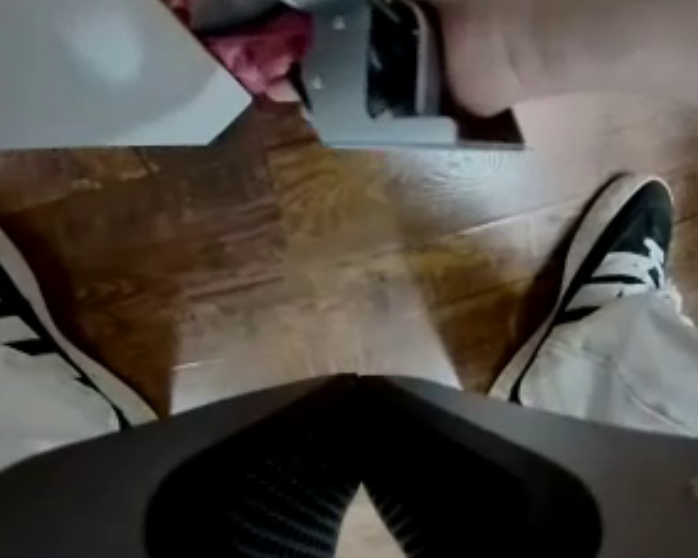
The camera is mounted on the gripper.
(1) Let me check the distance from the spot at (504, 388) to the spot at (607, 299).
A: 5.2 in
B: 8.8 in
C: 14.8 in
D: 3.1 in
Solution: A
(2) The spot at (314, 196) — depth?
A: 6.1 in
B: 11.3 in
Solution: B
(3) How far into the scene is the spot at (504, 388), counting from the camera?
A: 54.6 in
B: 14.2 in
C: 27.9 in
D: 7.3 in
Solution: B
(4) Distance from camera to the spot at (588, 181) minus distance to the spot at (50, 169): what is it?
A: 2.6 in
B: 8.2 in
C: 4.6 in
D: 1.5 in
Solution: A
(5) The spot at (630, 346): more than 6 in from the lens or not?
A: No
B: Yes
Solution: B
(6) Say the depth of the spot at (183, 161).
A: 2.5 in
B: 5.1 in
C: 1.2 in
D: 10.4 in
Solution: D
